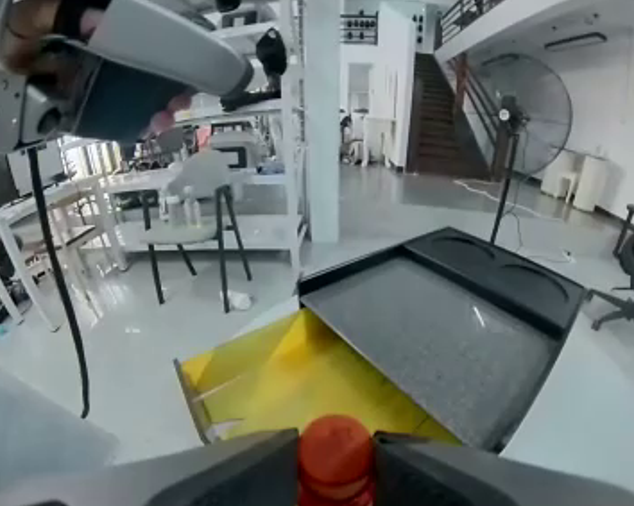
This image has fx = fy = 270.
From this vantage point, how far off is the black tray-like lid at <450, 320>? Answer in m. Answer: I'd estimate 0.22 m.
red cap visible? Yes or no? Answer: yes
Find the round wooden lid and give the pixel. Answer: I'd need a view that shows the round wooden lid, and this one doesn't.
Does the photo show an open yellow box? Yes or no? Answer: yes
